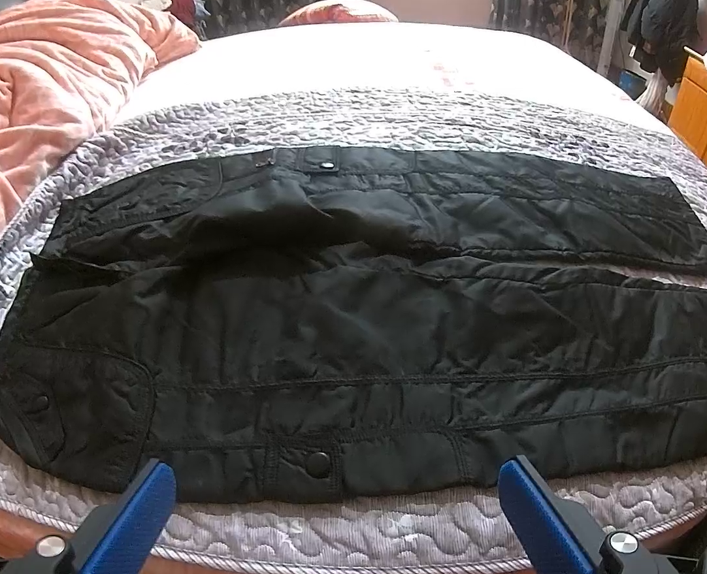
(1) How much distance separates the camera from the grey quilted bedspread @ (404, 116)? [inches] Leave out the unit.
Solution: 24.1
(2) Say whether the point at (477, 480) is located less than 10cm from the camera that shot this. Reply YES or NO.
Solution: NO
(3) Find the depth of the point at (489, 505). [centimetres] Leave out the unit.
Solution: 24.4
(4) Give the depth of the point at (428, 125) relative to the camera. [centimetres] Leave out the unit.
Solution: 58.7
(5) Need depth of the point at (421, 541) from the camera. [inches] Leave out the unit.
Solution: 9.2
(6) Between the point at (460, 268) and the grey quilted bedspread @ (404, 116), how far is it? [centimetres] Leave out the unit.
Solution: 36.3
